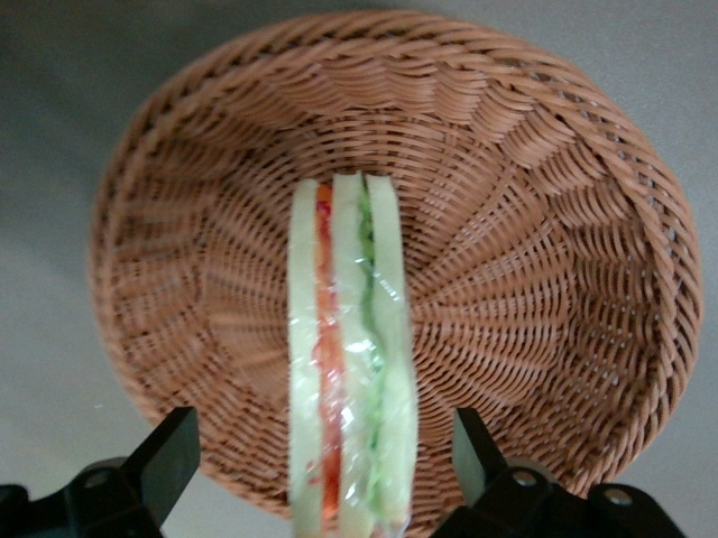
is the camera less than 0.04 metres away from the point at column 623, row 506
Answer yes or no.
No.
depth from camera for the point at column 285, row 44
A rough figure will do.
Around 16 centimetres.
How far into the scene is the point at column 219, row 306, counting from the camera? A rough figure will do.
27 centimetres.
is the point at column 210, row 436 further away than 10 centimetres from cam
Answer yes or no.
Yes.
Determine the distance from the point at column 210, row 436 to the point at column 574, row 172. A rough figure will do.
Close to 25 centimetres.
